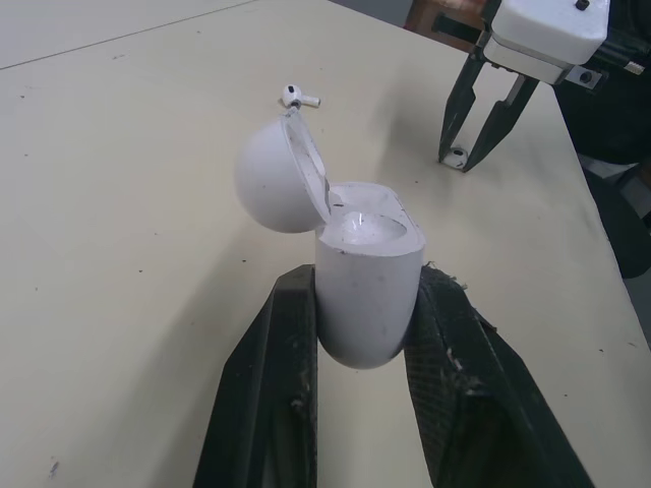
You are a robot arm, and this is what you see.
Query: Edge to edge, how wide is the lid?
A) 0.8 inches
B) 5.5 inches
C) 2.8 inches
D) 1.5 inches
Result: A) 0.8 inches
